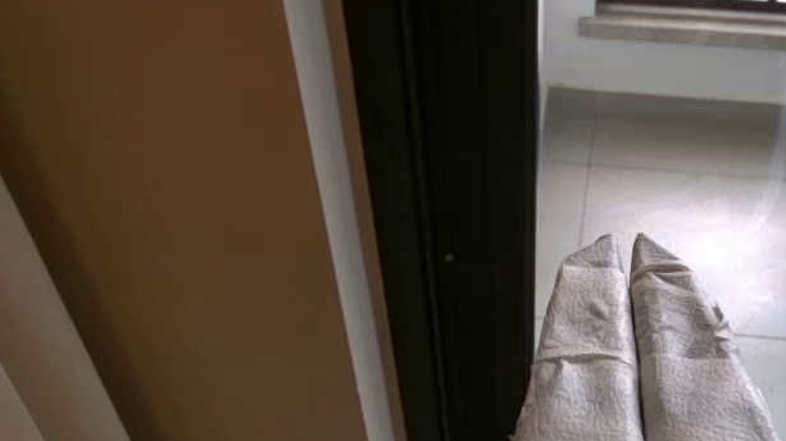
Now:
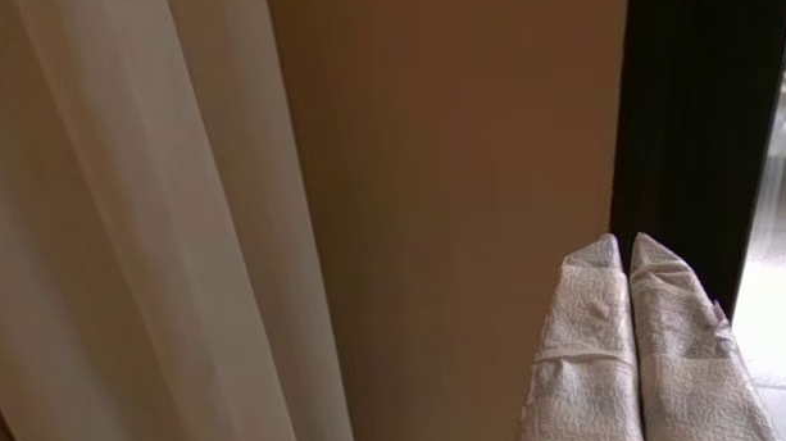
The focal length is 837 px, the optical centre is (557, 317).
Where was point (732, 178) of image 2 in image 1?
[507, 90]
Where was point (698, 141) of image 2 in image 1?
[465, 50]
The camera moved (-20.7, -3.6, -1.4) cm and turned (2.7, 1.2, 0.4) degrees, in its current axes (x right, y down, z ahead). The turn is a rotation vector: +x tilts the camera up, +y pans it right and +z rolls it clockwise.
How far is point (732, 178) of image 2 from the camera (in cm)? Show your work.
Match in image 1: (507, 90)
Lens distortion: small
Without the rotation = (507, 90) rotated by (-2.7, -1.2, -0.4) degrees = (489, 132)
Disparity in x = 489 - 732 = -243 px
Pixels from centre = 489 - 557 = -68 px
Depth = (focal length * move right - pixels from centre * move ahead) / disparity = (837 * (-20.7) - (-68) * (-1.4)) / (-243) = (-17325.9 - 95.2) / (-243) = -17421.1 / (-243) = 71.7 cm
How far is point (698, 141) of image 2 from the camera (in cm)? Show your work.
Match in image 1: (465, 50)
Lens distortion: small
Without the rotation = (465, 50) rotated by (-2.7, -1.2, -0.4) degrees = (447, 93)
Disparity in x = 447 - 698 = -251 px
Pixels from centre = 447 - 557 = -110 px
Depth = (focal length * move right - pixels from centre * move ahead) / disparity = (837 * (-20.7) - (-110) * (-1.4)) / (-251) = (-17325.9 - 154) / (-251) = -17479.9 / (-251) = 69.6 cm
